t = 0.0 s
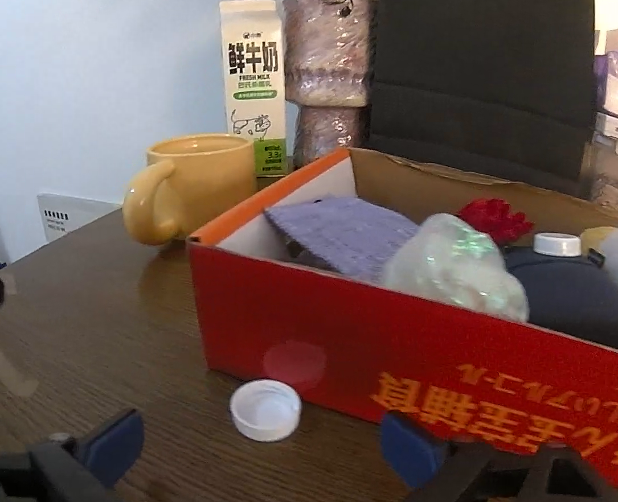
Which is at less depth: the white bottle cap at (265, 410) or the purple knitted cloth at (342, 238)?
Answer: the white bottle cap
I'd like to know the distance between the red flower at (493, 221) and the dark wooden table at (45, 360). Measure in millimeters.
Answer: 282 mm
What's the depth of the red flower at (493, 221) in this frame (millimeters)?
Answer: 248 mm
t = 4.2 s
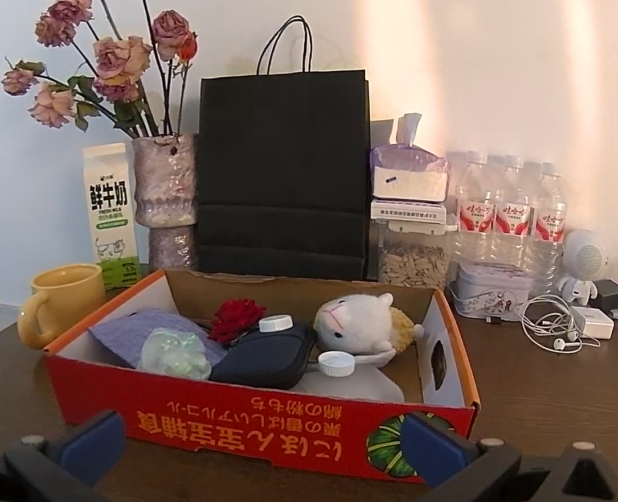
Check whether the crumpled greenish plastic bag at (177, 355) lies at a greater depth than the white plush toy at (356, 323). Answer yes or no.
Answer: no
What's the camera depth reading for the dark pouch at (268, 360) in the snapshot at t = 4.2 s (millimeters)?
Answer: 303 mm
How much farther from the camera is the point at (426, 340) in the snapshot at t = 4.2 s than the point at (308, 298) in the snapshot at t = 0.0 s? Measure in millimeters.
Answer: 272 mm
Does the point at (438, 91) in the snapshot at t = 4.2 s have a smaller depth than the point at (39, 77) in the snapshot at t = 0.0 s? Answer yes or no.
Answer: yes
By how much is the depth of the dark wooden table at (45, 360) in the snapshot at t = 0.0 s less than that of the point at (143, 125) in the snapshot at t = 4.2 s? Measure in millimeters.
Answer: 419 mm
